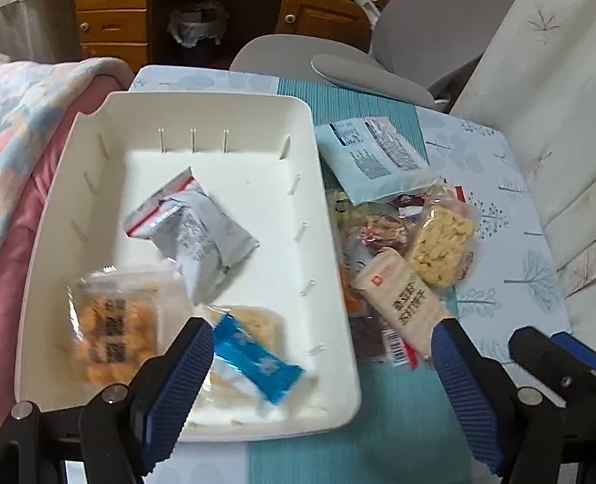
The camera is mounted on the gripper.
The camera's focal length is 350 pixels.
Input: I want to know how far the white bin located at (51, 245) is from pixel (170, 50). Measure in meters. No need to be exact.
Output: 1.44 meters
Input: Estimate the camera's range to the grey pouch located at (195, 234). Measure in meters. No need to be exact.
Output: 0.30 meters
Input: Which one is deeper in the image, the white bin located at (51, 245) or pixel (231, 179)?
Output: Pixel (231, 179)
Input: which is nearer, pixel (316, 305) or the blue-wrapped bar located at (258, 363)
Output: The blue-wrapped bar located at (258, 363)
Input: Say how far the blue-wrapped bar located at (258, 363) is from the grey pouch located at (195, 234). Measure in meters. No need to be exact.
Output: 0.12 meters
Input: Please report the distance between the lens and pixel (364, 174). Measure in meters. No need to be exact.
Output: 0.39 meters
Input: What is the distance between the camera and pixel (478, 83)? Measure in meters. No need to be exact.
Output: 0.54 meters
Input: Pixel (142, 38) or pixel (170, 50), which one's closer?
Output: Pixel (142, 38)
